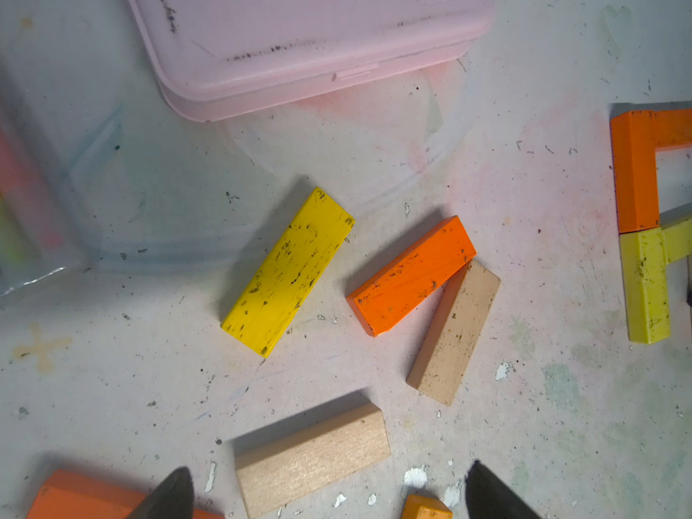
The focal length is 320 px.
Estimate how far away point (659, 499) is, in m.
0.299
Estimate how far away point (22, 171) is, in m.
0.138
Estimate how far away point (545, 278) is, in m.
0.246
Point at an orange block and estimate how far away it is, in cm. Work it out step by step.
Position in the image: (400, 287)
Edges: (359, 320), (466, 234)
Size in the image = √((466 - 359)² + (320 - 234)²) = 137 px
True size ≈ 9.0 cm
Distance from the camera = focal length × true size / size in the image = 320 × 9.0 / 137 = 21.0 cm
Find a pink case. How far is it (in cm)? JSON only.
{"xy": [243, 50], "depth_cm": 14.7}
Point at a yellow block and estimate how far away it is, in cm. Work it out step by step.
Position in the image: (259, 318)
Edges: (243, 342), (336, 203)
Size in the image = √((336 - 243)² + (342 - 203)²) = 167 px
True size ≈ 8.7 cm
Distance from the camera = focal length × true size / size in the image = 320 × 8.7 / 167 = 16.7 cm
